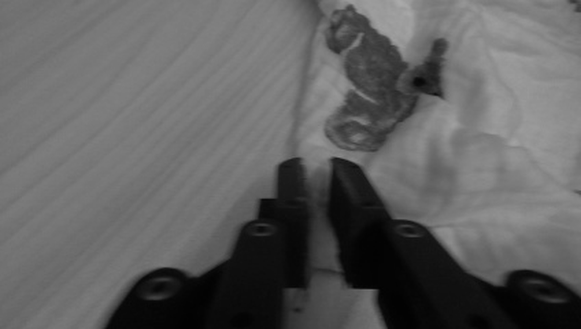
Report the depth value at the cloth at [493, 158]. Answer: 9.5cm.
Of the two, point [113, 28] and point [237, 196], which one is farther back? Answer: Point [113, 28].
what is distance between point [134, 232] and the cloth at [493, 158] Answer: 12.8cm.
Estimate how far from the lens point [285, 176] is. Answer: 9.1cm.
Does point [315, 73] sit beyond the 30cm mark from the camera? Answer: No.
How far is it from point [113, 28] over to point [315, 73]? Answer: 11.0cm.
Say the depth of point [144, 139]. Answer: 12.7cm.
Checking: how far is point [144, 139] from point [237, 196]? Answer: 4.9cm.
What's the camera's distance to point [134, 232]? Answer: 11.1cm.
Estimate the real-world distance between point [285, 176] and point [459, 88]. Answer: 8.8cm.
